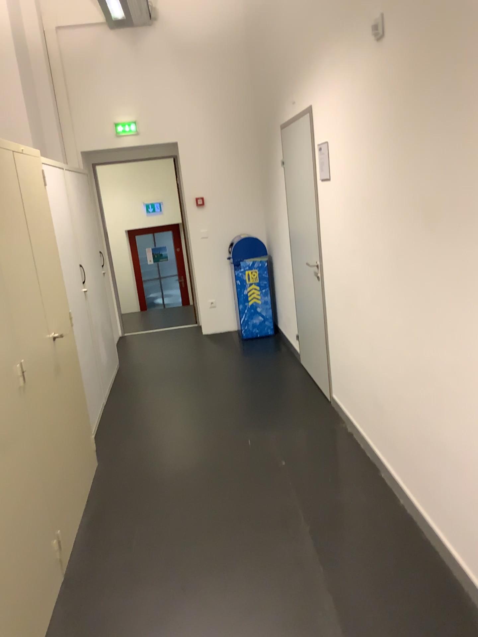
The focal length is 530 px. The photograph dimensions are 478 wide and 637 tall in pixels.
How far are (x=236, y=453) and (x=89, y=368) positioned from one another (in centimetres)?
134

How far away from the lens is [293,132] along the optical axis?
12.7 ft

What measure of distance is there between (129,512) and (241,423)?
1.14 meters

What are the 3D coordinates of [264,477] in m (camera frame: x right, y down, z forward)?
(0.15, 0.93, 2.97)

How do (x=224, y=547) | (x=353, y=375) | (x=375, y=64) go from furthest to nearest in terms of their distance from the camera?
(x=353, y=375)
(x=224, y=547)
(x=375, y=64)

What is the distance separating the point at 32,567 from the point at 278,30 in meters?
3.76

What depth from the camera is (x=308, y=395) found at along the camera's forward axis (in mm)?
4086

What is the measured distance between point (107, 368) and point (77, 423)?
166 cm

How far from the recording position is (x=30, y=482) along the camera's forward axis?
210cm

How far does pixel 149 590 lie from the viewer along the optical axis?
2.19m

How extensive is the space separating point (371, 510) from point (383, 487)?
20 centimetres

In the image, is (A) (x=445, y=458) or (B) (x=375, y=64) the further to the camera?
(B) (x=375, y=64)

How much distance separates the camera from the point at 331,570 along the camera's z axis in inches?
87.0

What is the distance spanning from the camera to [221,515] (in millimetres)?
2660

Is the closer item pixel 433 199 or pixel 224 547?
pixel 433 199

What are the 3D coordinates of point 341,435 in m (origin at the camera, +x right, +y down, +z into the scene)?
(0.66, 0.79, 3.37)

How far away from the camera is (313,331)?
3.93 meters

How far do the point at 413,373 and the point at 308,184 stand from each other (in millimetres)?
1838

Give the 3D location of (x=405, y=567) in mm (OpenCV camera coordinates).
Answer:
(693, 1057, 2182)

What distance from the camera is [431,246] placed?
1931mm

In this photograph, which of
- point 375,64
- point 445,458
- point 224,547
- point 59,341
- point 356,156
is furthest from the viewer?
point 59,341

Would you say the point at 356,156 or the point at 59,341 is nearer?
the point at 356,156

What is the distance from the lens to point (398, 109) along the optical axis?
6.70 feet
